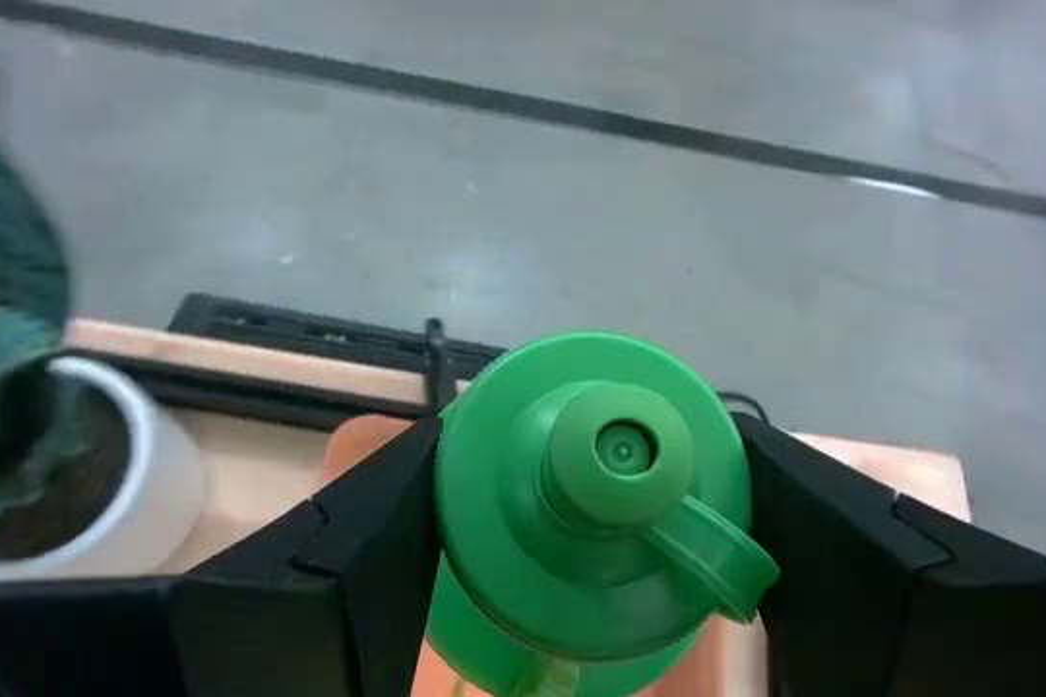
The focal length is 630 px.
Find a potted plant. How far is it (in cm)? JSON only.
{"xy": [22, 442], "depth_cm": 18.1}
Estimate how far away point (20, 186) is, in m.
0.185
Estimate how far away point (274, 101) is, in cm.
153.4
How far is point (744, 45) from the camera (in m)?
1.833
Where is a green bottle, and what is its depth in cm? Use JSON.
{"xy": [593, 483], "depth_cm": 7.5}
